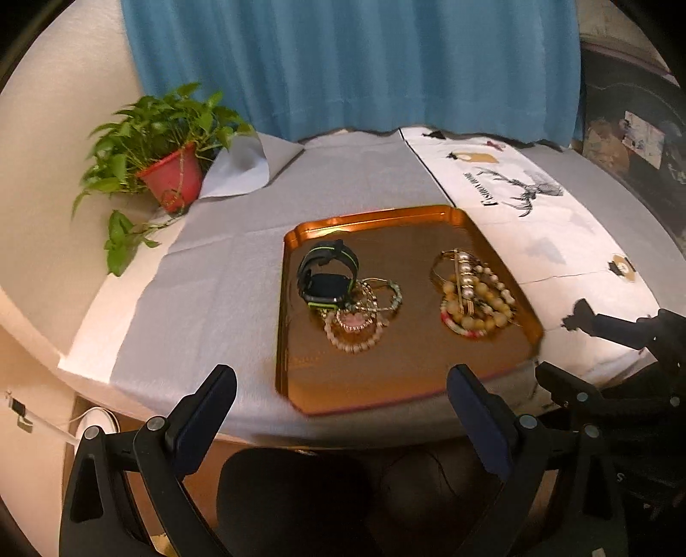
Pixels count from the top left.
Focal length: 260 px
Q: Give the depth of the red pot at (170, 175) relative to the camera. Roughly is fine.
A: I'd estimate 427 millimeters.
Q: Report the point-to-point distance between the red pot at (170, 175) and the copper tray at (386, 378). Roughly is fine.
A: It comes to 546 millimeters.
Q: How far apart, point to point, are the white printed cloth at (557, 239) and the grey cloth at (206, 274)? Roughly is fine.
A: Roughly 523 millimeters in a straight line.
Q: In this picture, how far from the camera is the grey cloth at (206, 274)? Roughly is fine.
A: About 347 millimeters from the camera.
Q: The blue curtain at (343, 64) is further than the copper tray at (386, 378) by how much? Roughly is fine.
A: 267 millimeters behind.
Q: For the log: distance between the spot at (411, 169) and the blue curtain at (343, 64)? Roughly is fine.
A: Around 358 millimeters.
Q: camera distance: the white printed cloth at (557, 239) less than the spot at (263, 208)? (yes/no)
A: yes
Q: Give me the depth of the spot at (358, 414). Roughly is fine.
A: 202 millimeters or so.
